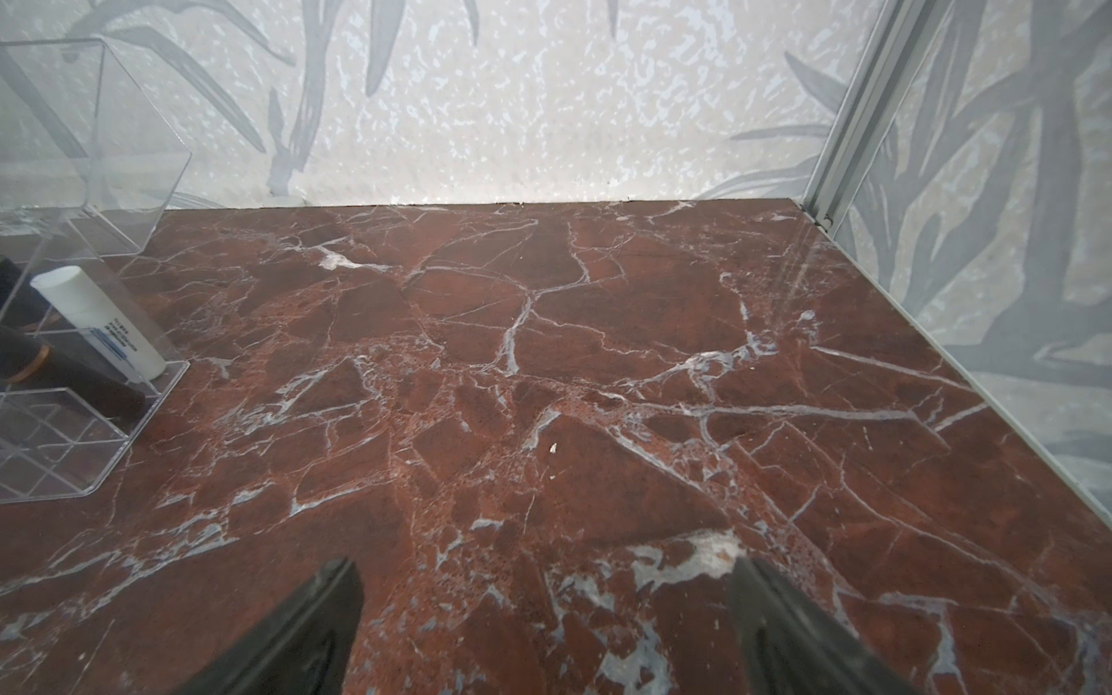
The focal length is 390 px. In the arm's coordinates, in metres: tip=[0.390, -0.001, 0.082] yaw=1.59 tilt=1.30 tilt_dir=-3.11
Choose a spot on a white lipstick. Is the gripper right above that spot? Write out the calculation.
White lipstick: at (97, 322)
Going straight down, the gripper lands at: (550, 658)
Offset right in the picture ≈ -0.247 m
Offset up in the picture ≈ 0.128 m
Picture right, in the arm's axes = (cos(yaw), sin(yaw)) = (cos(1.59), sin(1.59)) = (-0.019, 1.000)
Picture up, in the arm's axes = (-sin(yaw), cos(yaw)) = (-1.000, -0.019)
Move = offset right * picture right + offset up * picture up = -0.247 * (-0.019, 1.000) + 0.128 * (-1.000, -0.019) = (-0.123, -0.249) m
New position = tip + move = (0.390, -0.001) + (-0.123, -0.249) = (0.267, -0.250) m
Length of the move = sqrt((-0.123)^2 + (-0.249)^2) = 0.278 m
Lined up (within 0.02 m)? 0.278 >= 0.02, so no
